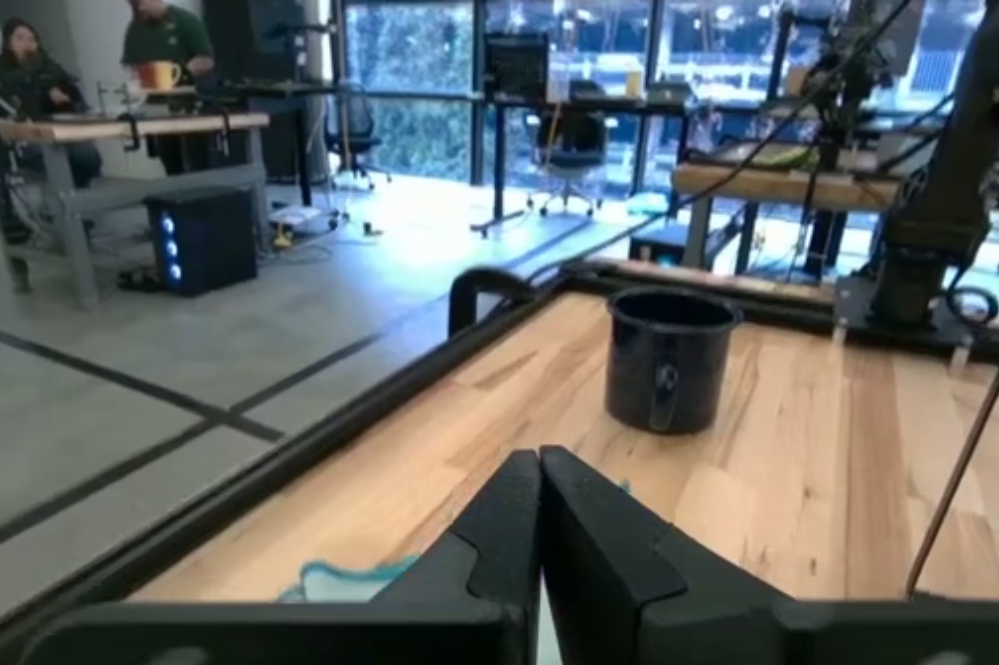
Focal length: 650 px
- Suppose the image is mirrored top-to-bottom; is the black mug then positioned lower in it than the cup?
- No.
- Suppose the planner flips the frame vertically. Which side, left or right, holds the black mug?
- Right.
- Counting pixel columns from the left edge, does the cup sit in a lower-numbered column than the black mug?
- Yes.
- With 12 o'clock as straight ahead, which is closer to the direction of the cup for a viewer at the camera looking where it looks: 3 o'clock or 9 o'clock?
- 9 o'clock.
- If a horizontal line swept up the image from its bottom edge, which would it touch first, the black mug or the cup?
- The black mug.
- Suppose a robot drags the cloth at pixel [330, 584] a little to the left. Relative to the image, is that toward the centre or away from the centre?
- Away from the centre.
